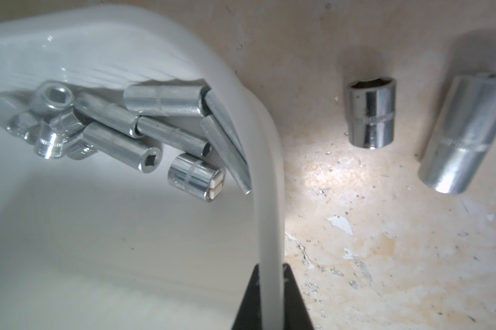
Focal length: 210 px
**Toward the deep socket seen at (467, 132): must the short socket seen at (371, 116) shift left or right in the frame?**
Right.

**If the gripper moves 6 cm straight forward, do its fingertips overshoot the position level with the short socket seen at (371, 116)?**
Yes.

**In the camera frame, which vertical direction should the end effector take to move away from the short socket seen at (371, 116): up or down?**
Down.

